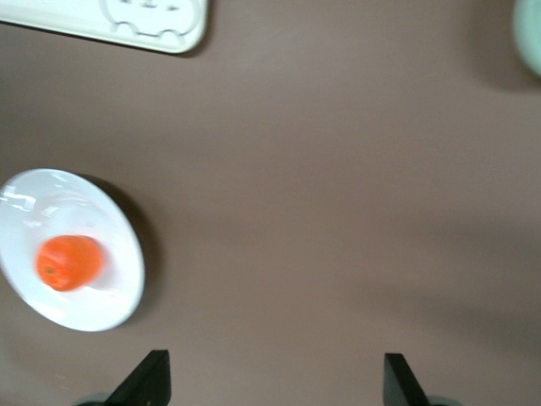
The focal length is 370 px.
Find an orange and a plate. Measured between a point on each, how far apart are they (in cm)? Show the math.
Orange: pixel (70, 260), depth ≈ 44.8 cm
Plate: pixel (47, 203), depth ≈ 47.8 cm
Gap across the image ≈ 8.8 cm
Depth gap = 47.8 - 44.8 = 3.0 cm
Distance = √(gap across the image² + depth gap²) = √(8.8² + 3.0²) = 9.3 cm
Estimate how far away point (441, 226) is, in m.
0.400
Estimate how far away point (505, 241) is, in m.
0.390
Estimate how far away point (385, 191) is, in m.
0.402
